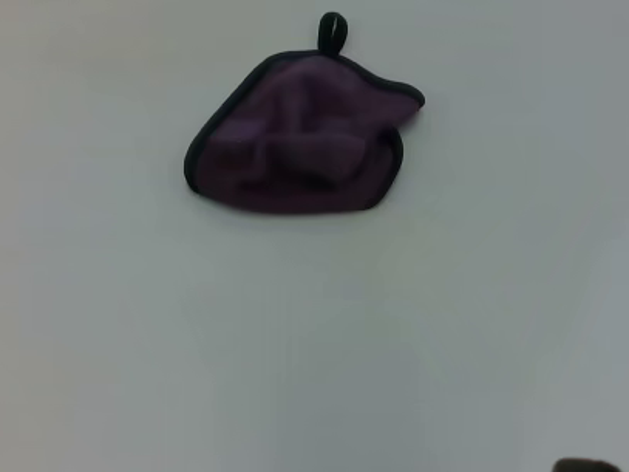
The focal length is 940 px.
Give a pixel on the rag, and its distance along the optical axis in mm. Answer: (300, 135), 571mm
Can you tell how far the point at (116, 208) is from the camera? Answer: 584mm
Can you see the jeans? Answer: no
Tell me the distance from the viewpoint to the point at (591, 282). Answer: 566mm
